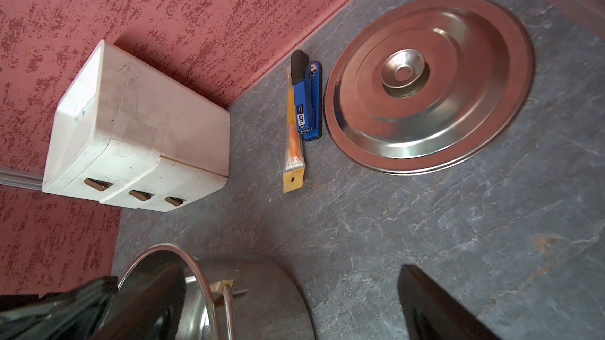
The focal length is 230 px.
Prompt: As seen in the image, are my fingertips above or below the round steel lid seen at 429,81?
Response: below

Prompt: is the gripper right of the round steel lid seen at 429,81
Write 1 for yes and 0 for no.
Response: 0

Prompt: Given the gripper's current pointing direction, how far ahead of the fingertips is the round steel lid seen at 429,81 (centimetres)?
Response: 25.1

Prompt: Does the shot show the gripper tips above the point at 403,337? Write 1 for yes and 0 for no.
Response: 1

